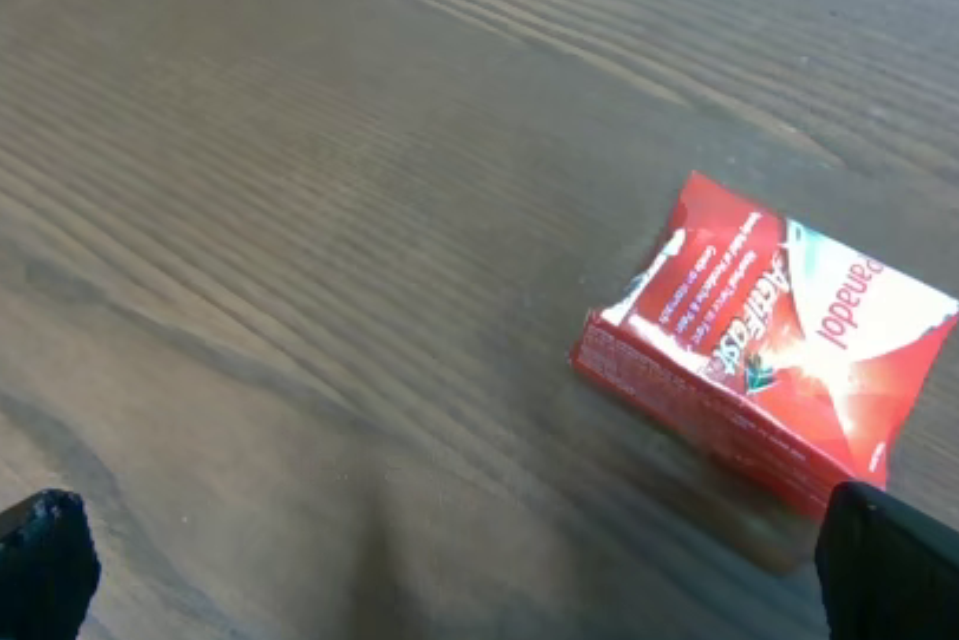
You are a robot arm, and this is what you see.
The true width of the red box is 75 mm.
